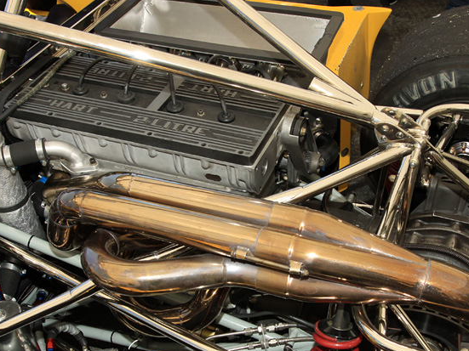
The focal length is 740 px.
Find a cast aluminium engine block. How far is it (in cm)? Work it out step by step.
Location: (179, 104)
Opposite edges: (8, 120), (306, 81)
Size in pixels = √((306 − 8)² + (120 − 81)²) = 301 px
Actual size ≈ 51.5 cm
Distance = focal length × actual size / size in pixels = 740 × 51.5 / 301 = 126.6 cm
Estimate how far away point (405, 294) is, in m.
0.95
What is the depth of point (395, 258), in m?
0.96
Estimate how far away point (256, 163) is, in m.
1.14
